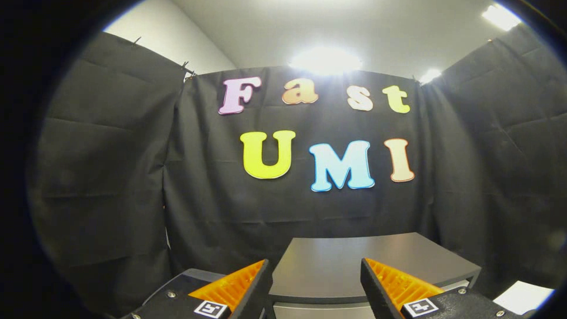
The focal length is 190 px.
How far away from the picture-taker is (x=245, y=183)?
1.073 m

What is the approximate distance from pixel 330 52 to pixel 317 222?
2.368 m

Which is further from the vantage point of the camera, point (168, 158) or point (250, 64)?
point (250, 64)

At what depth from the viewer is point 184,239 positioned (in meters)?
0.889

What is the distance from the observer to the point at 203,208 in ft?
3.247

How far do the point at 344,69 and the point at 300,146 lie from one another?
0.771 metres

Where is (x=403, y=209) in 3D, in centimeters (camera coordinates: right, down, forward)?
(65.8, 30.6, 88.0)

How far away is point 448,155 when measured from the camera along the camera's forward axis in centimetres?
77.1

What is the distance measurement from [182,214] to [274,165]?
625mm

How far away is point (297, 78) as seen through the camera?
124.3 centimetres

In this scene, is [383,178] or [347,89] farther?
[347,89]

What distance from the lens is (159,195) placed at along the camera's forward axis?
3.008ft

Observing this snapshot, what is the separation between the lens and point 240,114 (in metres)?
1.196

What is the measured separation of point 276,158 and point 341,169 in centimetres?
37.5

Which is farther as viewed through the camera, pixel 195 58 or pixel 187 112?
pixel 195 58

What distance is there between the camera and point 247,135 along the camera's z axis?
45.34 inches

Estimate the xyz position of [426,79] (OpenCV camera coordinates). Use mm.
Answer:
(967, -715, 990)
